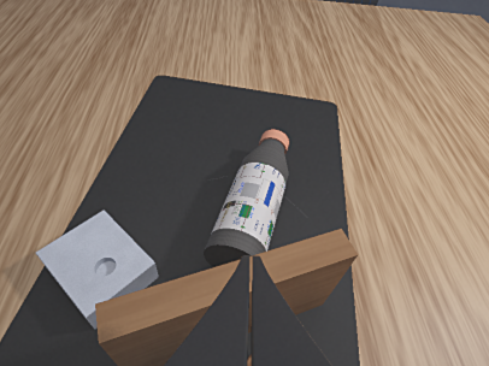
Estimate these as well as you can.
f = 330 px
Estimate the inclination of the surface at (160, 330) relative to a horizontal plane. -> 90 degrees
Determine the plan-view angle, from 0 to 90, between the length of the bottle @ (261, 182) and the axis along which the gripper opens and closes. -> 75 degrees
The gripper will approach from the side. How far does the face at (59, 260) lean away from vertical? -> 90 degrees
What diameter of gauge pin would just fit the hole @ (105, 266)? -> 0.6 inches
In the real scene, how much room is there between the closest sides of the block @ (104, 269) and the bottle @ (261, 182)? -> 1.4 inches
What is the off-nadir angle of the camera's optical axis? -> 41 degrees
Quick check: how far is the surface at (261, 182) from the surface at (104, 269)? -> 5.5 inches
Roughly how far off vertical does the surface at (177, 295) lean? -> 90 degrees
